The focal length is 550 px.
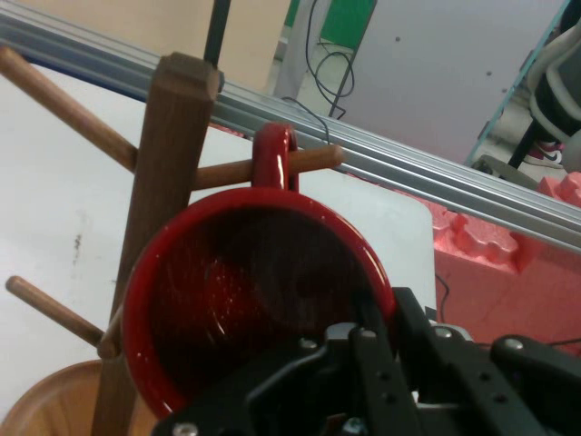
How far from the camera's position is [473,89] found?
1055mm

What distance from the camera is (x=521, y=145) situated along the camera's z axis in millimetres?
1773

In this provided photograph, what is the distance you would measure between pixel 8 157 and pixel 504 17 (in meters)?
0.822

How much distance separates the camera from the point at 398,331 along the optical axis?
16.4 centimetres

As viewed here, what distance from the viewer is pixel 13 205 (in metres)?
0.550

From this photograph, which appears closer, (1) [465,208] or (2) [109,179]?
(2) [109,179]

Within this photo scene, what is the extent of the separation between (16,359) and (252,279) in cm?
30.0

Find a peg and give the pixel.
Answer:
(318, 160)

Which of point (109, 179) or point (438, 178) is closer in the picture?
point (109, 179)

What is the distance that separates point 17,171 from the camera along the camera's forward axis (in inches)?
23.07

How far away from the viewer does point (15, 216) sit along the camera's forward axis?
0.541 metres

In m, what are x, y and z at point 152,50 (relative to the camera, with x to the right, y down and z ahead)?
(-0.239, -0.290, 0.959)

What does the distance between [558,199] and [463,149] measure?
206mm

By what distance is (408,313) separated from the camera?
16.0cm

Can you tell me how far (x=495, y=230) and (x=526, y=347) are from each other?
3.488ft

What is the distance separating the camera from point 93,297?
499mm

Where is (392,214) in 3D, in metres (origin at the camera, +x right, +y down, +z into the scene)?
(0.133, -0.003, 0.720)

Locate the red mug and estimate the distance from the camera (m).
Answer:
(227, 300), 0.225 m

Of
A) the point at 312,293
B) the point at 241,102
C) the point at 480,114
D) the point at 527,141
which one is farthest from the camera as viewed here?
the point at 527,141
